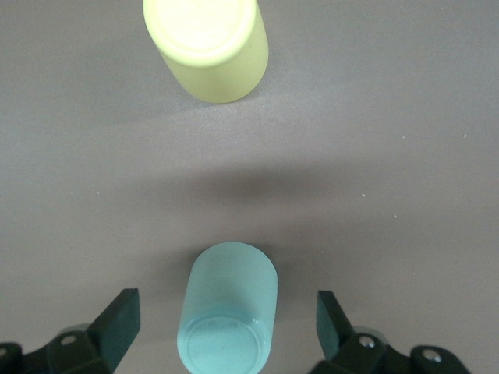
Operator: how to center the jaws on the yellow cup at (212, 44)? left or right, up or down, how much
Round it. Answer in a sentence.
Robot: The move is 1 cm left and 13 cm up.
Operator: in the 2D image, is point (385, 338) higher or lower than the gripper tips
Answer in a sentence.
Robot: Point (385, 338) is lower in the 2D image.
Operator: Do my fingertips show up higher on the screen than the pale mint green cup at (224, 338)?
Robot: Yes.
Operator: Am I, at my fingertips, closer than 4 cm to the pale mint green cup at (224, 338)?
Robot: yes
